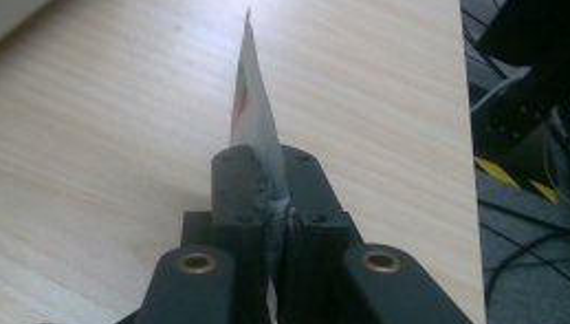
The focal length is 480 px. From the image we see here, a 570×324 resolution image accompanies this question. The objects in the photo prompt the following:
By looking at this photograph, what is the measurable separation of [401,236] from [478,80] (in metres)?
1.504

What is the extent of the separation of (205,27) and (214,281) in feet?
0.624

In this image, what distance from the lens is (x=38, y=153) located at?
6.31 inches

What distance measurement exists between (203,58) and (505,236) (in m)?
1.155

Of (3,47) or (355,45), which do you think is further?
(355,45)

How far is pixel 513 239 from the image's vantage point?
3.992 ft

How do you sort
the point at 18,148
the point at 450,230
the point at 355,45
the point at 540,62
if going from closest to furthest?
the point at 18,148 < the point at 450,230 < the point at 355,45 < the point at 540,62

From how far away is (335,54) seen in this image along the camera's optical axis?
0.850 feet

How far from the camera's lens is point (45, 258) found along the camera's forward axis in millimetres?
140

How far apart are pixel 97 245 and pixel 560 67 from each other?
1.321m

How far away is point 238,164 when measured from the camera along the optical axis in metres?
0.108

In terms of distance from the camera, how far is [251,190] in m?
0.094

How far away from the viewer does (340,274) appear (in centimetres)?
7.6

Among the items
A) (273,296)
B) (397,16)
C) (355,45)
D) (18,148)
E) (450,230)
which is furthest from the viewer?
(397,16)

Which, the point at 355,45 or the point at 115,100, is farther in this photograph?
the point at 355,45

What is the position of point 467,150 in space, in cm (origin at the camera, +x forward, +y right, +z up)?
(24.5, 8.7, 0.5)

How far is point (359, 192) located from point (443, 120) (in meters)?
0.078

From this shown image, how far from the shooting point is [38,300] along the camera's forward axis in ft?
0.434

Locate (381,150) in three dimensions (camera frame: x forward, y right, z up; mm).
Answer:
(225, 43, 5)

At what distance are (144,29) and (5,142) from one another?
8.9 cm

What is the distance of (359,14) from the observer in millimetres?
293

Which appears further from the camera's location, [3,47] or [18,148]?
[3,47]

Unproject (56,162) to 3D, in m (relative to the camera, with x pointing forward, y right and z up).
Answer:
(0.161, -0.082, 0.000)
